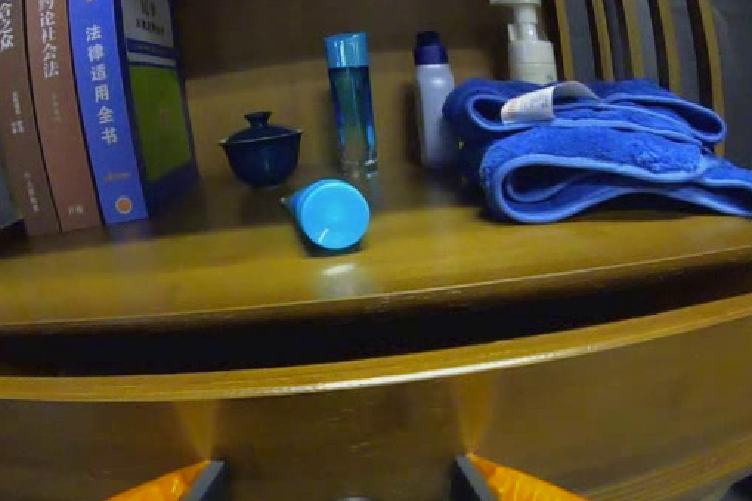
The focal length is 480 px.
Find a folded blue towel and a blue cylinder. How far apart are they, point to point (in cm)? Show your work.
Folded blue towel: at (606, 150), depth: about 20.4 cm
Blue cylinder: at (327, 212), depth: about 20.7 cm
Gap across the image: about 14.2 cm
Depth gap = 20.7 - 20.4 = 0.3 cm
Straight-line distance = sqrt(gap across the image^2 + depth gap^2) = sqrt(14.2^2 + 0.3^2) = 14.2 cm
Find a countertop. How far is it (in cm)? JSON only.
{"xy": [148, 278], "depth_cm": 21.5}
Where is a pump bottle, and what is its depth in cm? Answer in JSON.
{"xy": [526, 37], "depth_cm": 37.5}
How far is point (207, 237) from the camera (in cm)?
27.1
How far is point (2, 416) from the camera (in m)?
0.12
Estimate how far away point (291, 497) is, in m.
0.13
